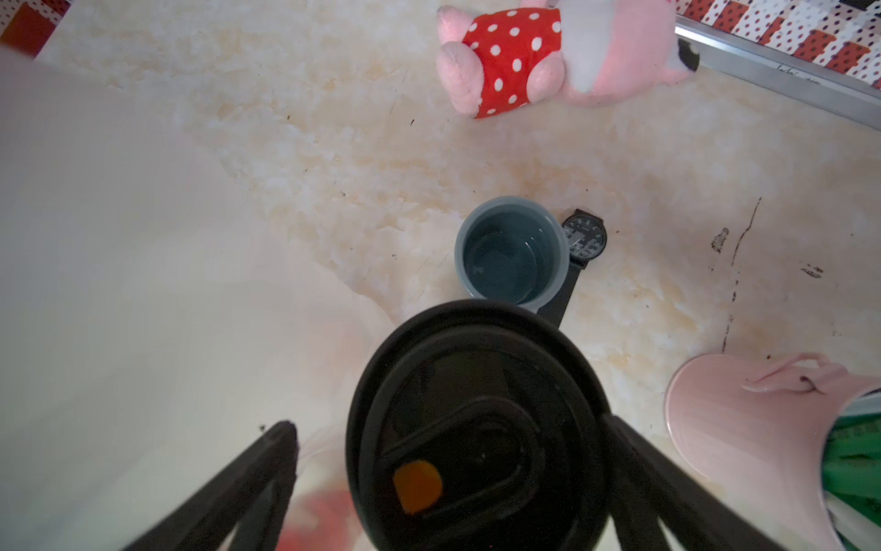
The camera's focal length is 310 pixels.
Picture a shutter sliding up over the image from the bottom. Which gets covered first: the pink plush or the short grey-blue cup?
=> the short grey-blue cup
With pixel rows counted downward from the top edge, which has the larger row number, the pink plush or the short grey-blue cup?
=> the short grey-blue cup
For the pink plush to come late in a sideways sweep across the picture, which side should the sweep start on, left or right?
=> left
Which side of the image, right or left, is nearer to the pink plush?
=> right
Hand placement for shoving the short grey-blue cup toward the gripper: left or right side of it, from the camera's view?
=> right
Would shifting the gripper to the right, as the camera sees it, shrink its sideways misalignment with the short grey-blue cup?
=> yes
